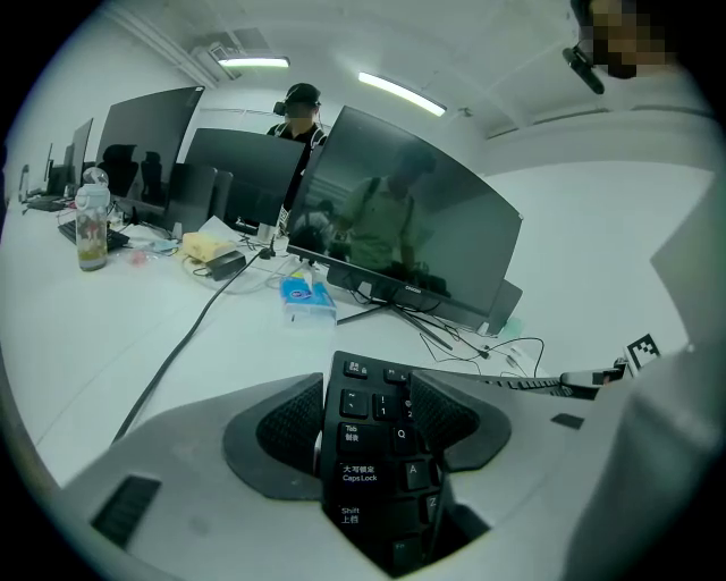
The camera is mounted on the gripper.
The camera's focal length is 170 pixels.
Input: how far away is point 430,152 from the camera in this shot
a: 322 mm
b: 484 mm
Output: a
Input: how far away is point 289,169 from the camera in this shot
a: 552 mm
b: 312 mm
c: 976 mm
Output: a
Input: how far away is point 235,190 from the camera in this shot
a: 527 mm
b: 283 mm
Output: a
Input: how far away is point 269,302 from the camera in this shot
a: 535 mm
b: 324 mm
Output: b
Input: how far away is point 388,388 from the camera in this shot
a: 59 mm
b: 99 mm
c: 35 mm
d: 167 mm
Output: b
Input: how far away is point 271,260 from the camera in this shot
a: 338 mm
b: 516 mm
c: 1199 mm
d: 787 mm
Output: b
